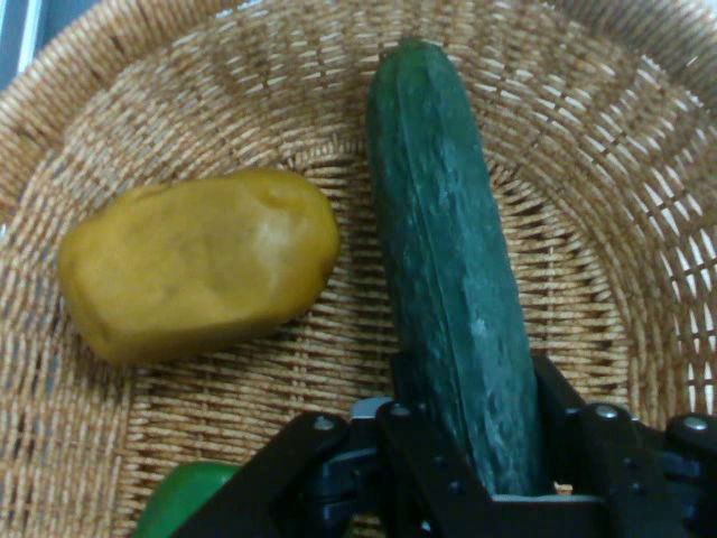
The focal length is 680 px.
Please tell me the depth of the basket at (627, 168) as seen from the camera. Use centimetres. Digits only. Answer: 22.0
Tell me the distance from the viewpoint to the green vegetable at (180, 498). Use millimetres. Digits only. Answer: 184
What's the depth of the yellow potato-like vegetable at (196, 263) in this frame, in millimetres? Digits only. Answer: 207
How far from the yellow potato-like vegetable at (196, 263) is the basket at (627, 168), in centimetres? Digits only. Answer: 14.0
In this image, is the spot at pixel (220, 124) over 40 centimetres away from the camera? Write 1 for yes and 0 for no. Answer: 0
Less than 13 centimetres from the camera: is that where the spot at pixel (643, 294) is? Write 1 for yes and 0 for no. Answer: 0
